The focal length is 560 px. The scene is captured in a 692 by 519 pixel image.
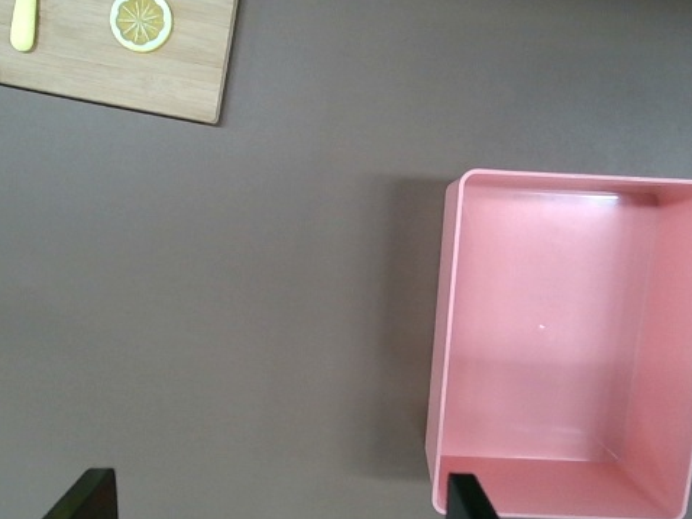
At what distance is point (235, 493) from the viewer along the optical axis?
622mm

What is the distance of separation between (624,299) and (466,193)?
20.5 centimetres

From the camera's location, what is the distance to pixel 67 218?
57.8 cm

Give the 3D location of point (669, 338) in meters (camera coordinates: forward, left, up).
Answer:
(0.562, -0.321, -0.079)

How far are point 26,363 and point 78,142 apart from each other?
24.8cm

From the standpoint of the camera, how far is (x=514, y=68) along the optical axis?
22.52 inches

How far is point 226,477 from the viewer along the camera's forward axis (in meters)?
0.619

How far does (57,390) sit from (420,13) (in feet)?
1.816

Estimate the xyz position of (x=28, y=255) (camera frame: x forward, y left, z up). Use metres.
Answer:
(0.582, 0.340, 0.004)

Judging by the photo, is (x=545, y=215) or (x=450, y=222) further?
(x=545, y=215)

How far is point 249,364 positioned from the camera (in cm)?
60.3

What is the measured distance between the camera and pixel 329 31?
56.2 centimetres

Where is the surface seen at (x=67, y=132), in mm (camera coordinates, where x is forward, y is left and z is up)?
(568, 287, 130)

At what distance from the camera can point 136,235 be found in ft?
1.911

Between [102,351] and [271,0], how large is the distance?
406 mm

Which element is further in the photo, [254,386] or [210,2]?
[254,386]

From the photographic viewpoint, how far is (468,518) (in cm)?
12.3

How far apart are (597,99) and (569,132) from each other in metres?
0.042

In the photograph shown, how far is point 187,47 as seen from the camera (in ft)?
1.792

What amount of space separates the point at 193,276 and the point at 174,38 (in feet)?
0.779

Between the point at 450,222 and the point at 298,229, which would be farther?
the point at 298,229
